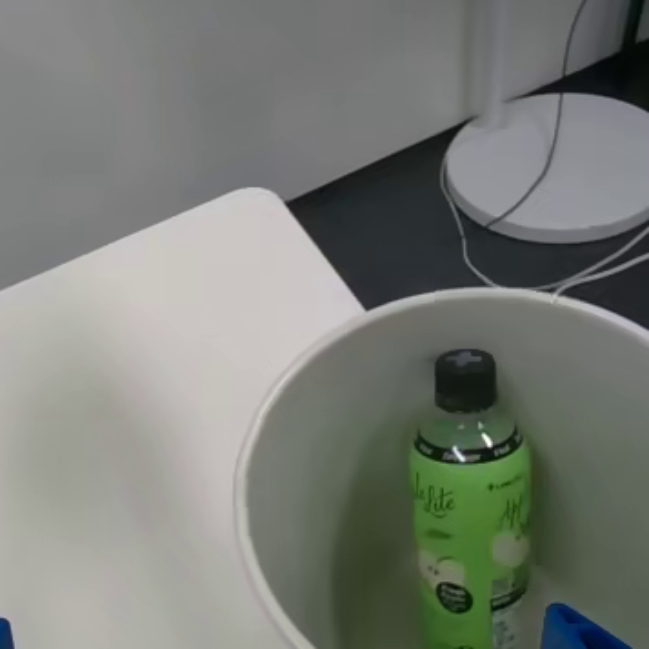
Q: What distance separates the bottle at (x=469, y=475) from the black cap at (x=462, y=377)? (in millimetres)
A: The distance separating the bottle at (x=469, y=475) and the black cap at (x=462, y=377) is roughly 49 mm.
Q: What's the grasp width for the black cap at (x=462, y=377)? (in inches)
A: The true width of the black cap at (x=462, y=377) is 1.1 in.
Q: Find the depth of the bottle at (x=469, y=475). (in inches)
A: Relative to the camera, the bottle at (x=469, y=475) sits at a depth of 13.9 in.
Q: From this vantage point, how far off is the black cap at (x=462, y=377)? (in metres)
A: The distance between the lens and the black cap at (x=462, y=377) is 0.351 m.
